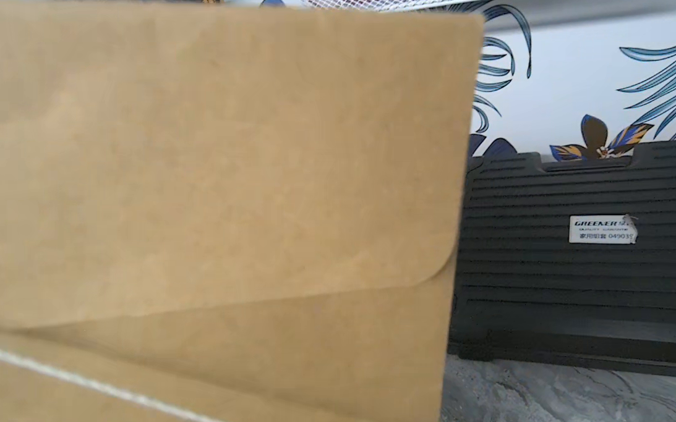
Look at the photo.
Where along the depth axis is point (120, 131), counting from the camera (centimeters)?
9.1 cm
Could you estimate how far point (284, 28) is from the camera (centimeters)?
8.5 cm
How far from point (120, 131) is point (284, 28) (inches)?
1.5 in
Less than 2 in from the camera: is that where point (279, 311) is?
no
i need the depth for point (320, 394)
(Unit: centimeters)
10.8 cm
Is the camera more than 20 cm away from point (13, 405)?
no
